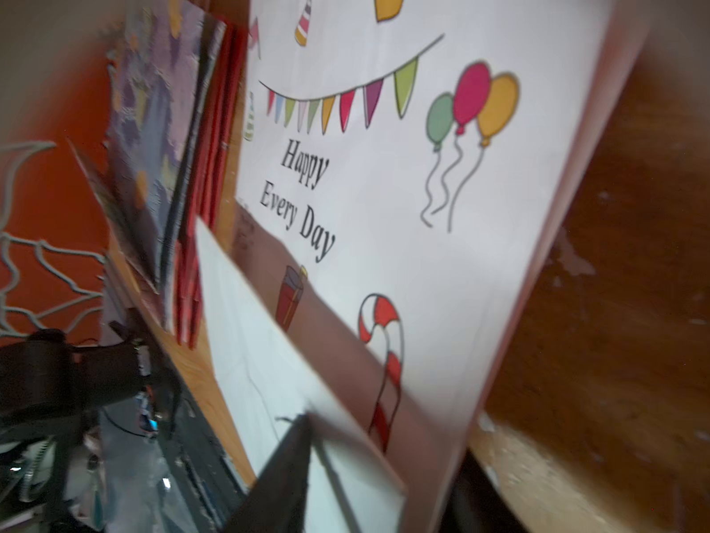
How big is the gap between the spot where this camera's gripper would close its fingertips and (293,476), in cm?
3.0

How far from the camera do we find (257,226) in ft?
0.69

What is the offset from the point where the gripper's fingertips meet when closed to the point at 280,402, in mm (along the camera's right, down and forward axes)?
(-32, -5, 11)

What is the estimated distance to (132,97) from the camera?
0.31 meters

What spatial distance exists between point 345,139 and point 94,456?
87.7 centimetres

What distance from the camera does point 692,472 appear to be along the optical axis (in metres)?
0.08

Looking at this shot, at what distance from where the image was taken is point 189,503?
326mm

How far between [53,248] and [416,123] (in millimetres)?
717

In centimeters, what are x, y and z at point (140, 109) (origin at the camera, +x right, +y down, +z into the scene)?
(-20.1, -13.9, 29.1)

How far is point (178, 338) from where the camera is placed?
11.96 inches

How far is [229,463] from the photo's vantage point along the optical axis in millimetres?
266

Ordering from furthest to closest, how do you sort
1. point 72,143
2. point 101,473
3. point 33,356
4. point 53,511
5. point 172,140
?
point 53,511 > point 101,473 > point 72,143 > point 33,356 > point 172,140

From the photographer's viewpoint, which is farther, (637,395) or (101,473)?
(101,473)

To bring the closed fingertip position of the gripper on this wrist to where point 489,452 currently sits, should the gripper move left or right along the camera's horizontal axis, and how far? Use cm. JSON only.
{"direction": "right", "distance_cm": 4.6}

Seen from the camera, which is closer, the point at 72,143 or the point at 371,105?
the point at 371,105

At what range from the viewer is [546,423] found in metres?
0.10

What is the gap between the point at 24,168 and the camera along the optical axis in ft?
1.63

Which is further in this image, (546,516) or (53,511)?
(53,511)

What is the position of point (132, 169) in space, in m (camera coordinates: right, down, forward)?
(-0.224, -0.092, 0.314)

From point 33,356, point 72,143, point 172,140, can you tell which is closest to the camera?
point 172,140

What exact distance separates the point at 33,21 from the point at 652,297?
0.74 meters

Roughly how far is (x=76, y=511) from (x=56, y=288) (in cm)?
46.7

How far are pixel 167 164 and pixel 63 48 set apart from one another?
0.45 meters

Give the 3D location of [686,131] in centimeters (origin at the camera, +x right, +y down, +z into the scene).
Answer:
(8.9, -3.4, 7.4)

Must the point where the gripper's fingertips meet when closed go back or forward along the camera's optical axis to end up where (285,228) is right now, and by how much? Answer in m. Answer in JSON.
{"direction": "forward", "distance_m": 0.073}

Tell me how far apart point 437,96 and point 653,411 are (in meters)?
0.10

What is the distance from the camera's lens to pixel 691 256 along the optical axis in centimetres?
7.4
